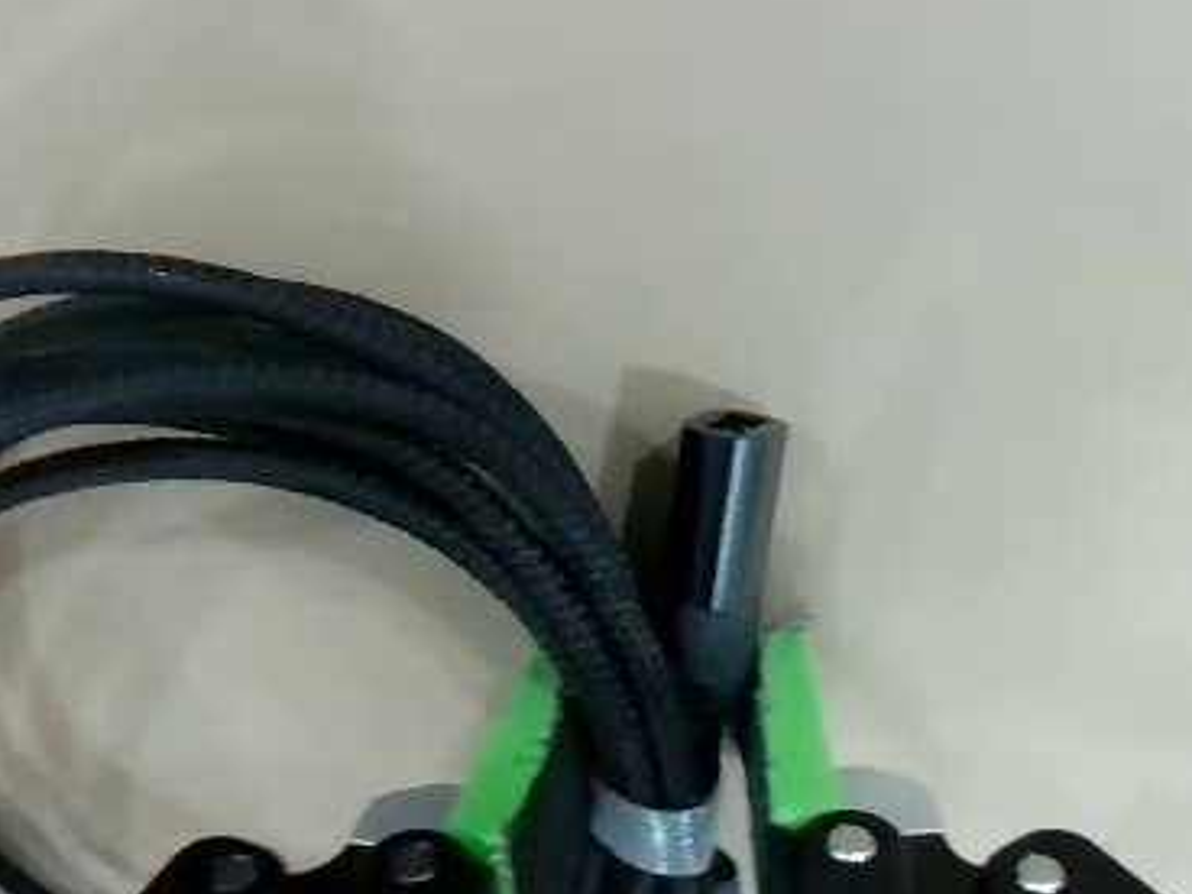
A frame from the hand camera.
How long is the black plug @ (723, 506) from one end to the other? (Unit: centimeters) 3.4
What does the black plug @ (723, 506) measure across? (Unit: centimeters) 1.2
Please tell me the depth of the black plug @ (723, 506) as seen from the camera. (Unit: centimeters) 13.5
